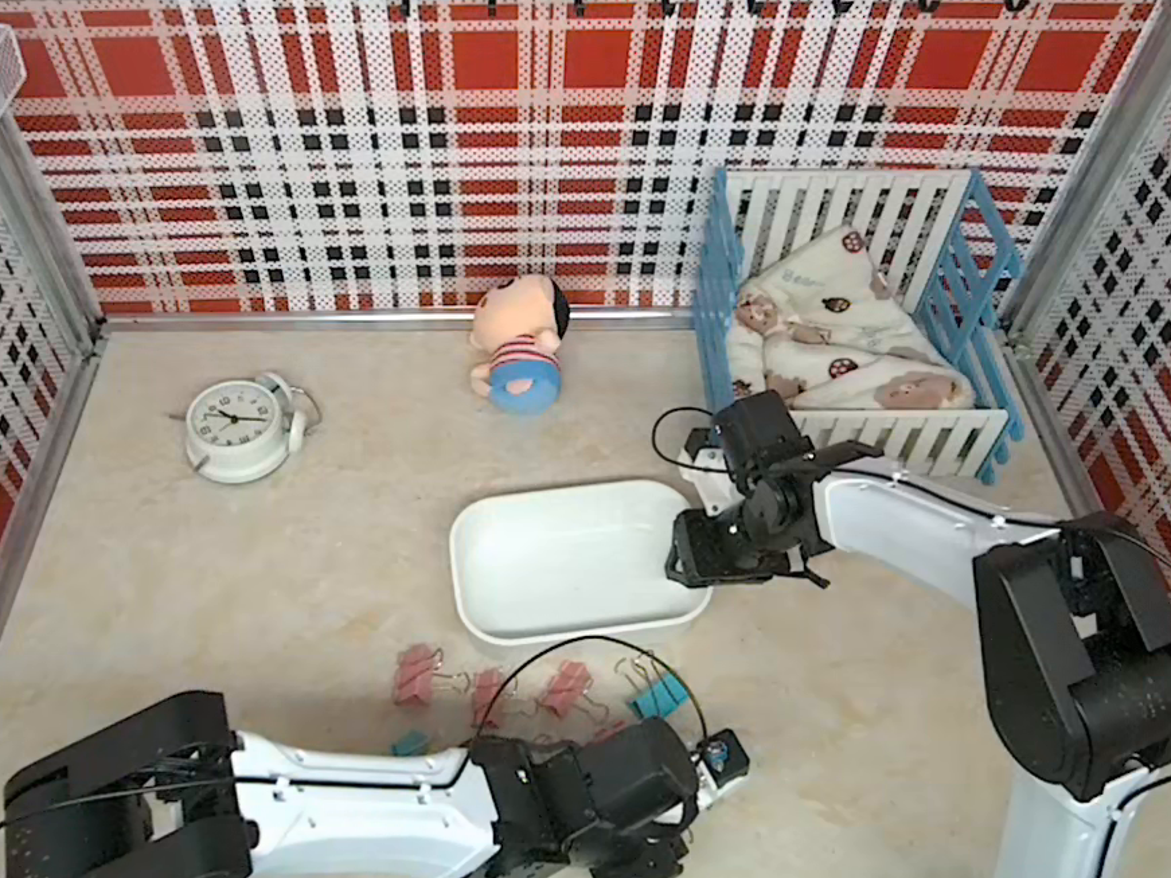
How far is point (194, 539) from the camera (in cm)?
107.0
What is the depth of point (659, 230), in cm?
120.9
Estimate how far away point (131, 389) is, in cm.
116.4
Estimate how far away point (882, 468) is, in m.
0.697
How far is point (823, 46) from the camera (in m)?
1.005
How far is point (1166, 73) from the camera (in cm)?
97.1
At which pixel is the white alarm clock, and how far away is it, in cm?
(239, 432), 107.5 cm
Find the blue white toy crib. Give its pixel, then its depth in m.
(881, 308), 1.183 m
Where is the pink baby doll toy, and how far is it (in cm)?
(520, 320), 113.1 cm
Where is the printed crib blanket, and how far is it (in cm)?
(824, 327), 119.1 cm
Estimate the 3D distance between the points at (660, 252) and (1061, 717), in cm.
81.8
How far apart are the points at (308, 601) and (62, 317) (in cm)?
52.5
